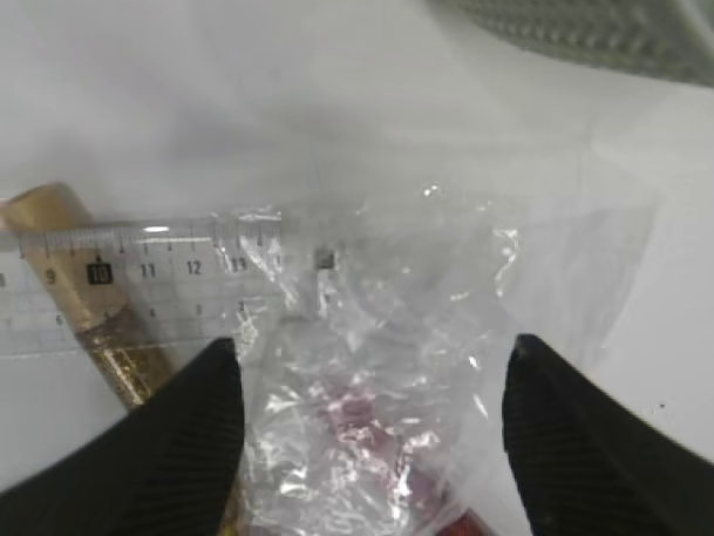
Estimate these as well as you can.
Operator: How do I reposition the tool tip sideways and up or down so it's aimed at the ruler at 129,280?
Robot: 55 mm left, 9 mm up.
Operator: What's the camera depth reading for the ruler at 129,280?
Robot: About 132 mm.
